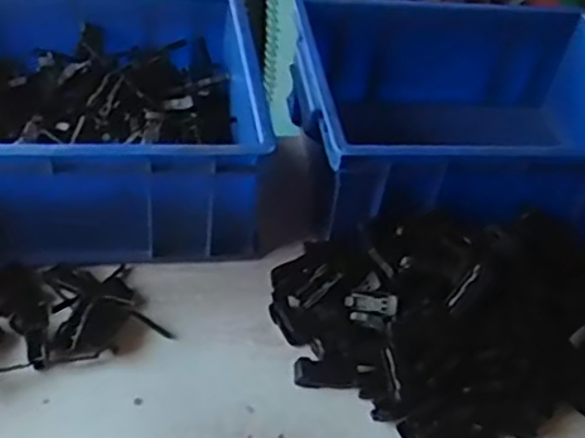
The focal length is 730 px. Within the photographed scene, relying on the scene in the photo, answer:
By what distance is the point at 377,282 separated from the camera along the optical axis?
60.4cm

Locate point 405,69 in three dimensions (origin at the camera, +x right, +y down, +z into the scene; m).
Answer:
(0.127, -0.168, 0.825)

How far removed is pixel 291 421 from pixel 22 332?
21.4 cm

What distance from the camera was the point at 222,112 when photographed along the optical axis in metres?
0.727

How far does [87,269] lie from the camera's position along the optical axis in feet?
2.032

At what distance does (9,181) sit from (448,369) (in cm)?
36.0

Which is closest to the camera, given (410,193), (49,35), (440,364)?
(440,364)

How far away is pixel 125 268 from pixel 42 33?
0.266m

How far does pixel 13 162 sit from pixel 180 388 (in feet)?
0.685

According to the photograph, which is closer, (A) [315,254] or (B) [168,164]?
(B) [168,164]

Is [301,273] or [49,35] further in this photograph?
[49,35]

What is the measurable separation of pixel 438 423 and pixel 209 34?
1.480ft

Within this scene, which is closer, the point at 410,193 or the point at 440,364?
the point at 440,364

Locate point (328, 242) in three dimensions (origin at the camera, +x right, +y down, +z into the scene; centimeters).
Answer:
(3.2, 2.1, 65.1)

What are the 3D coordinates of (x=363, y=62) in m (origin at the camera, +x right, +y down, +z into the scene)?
(0.079, -0.174, 0.811)

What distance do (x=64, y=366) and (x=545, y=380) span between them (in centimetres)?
37.2

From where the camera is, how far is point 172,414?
531mm

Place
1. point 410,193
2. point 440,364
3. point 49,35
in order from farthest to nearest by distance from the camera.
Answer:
point 49,35 → point 410,193 → point 440,364

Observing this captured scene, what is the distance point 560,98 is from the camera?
84.5cm

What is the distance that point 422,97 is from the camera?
0.853 m

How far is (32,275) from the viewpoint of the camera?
602 millimetres

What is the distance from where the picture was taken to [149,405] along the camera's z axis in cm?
53.4

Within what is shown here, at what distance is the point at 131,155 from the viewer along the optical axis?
553mm
